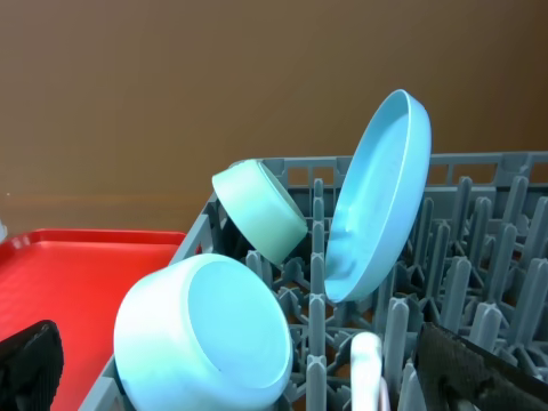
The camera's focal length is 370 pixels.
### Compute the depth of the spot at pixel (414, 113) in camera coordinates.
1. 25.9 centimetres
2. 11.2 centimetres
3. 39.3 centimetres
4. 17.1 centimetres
1

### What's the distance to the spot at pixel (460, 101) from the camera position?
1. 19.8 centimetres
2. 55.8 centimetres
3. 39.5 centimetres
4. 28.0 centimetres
2

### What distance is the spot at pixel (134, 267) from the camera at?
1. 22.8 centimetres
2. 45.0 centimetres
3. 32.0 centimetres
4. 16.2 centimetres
2

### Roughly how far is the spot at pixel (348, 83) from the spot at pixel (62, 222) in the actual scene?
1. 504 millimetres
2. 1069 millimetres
1

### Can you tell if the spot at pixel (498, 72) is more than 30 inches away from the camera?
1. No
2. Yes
1

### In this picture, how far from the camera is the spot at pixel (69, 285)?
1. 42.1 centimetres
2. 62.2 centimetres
1

